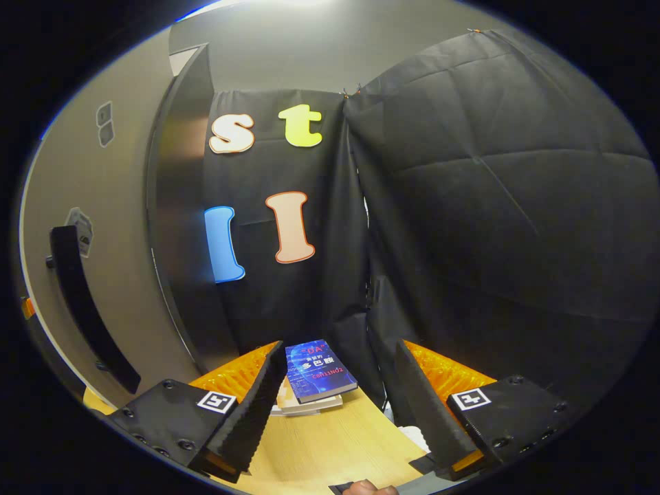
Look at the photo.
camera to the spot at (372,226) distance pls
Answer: ~89.4cm
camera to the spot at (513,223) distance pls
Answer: ~35.1cm
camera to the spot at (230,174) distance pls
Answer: ~74.6cm
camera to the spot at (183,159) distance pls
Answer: ~35.2cm
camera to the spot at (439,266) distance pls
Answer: ~58.5cm
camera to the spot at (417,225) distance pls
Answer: ~64.4cm
